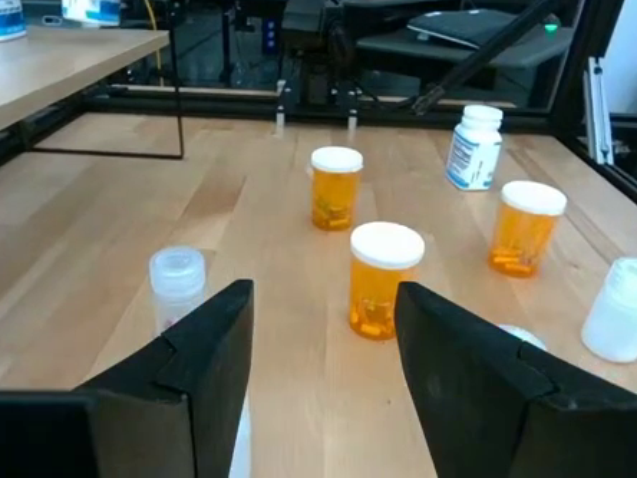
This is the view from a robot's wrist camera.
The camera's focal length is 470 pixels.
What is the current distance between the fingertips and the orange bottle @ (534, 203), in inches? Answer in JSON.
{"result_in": 11.6}

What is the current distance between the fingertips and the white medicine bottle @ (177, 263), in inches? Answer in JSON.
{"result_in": 7.0}

